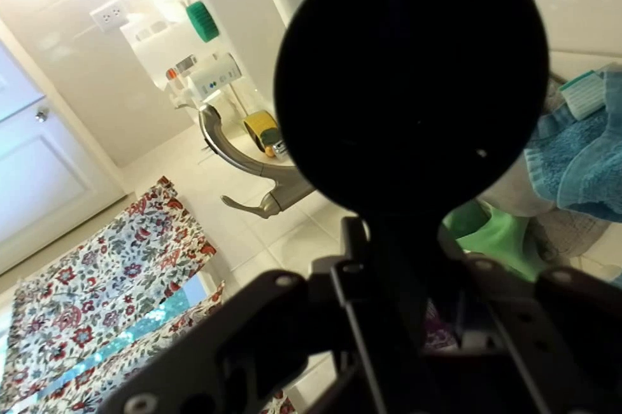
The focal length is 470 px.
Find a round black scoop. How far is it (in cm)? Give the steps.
Location: (411, 77)
Edge pixels: (275, 87), (545, 87)
Size in the image = 545 − 275 = 270 px
Actual size ≈ 6.8 cm
Depth = focal length × actual size / size in the image = 470 × 6.8 / 270 = 11.8 cm
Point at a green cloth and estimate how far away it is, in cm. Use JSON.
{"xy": [490, 234], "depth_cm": 52.0}
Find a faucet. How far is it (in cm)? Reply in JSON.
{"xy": [292, 189], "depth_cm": 104.2}
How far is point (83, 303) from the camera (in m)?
1.15
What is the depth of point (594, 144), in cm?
31.6
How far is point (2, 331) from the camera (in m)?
1.55
